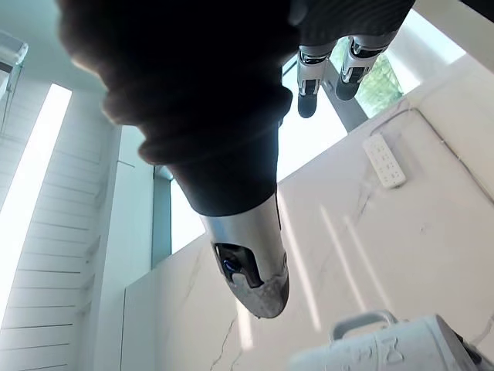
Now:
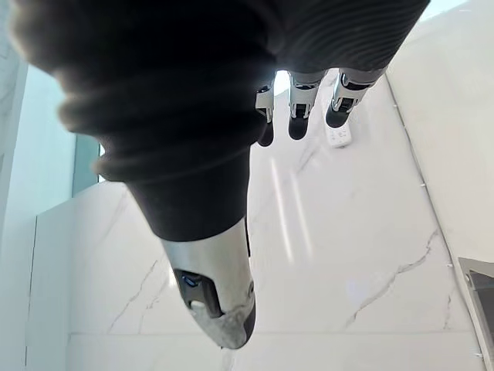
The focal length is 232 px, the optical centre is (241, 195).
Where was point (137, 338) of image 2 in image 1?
out of view
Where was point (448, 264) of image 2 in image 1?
out of view
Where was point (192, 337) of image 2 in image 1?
out of view
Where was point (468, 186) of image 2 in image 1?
out of view
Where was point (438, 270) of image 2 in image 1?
out of view
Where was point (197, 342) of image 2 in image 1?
out of view
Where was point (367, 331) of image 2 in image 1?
out of view
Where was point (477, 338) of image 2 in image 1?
out of view
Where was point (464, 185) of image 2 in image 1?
out of view
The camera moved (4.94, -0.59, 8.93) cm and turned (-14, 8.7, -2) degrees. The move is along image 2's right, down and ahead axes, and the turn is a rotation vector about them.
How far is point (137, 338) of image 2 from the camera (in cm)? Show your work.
Match in image 1: out of view, so can't triangulate
Depth ≈ 98.4 cm
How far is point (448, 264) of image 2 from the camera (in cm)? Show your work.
Match in image 1: out of view, so can't triangulate
Depth ≈ 58.5 cm
